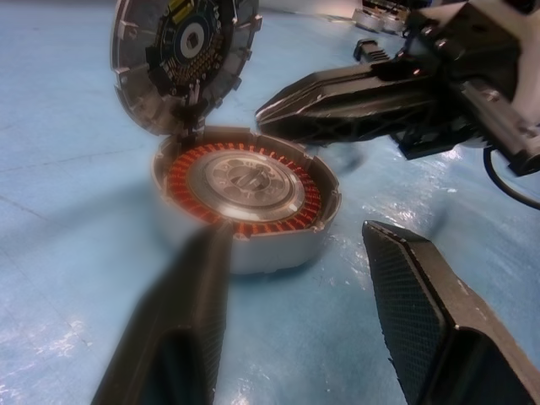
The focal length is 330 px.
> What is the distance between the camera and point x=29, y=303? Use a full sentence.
The estimated depth of point x=29, y=303 from the camera is 12.4 cm.
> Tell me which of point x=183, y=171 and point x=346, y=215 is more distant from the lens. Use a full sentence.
Ranking point x=183, y=171 and point x=346, y=215 by depth, the farther comes out as point x=346, y=215.
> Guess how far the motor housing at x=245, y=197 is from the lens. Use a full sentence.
Along the camera's viewing axis, the motor housing at x=245, y=197 is 15.9 cm out.
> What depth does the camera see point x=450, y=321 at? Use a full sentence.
Seen from the camera, point x=450, y=321 lies at a depth of 6.1 cm.
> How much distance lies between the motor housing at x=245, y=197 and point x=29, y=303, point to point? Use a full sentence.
The straight-line distance between the motor housing at x=245, y=197 and point x=29, y=303 is 9.6 cm.
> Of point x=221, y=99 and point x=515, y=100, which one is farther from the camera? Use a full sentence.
Looking at point x=515, y=100 and point x=221, y=99, the one further back is point x=221, y=99.
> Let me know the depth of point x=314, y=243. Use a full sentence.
Point x=314, y=243 is at a depth of 15.0 cm.
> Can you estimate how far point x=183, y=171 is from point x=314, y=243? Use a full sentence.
Measured point to point, point x=314, y=243 and point x=183, y=171 are 7.3 cm apart.
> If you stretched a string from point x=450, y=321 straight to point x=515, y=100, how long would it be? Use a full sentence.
The 3D distance between point x=450, y=321 and point x=515, y=100 comes to 11.5 cm.
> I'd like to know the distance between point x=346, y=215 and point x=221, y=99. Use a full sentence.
The real-world distance between point x=346, y=215 and point x=221, y=99 is approximately 10.5 cm.
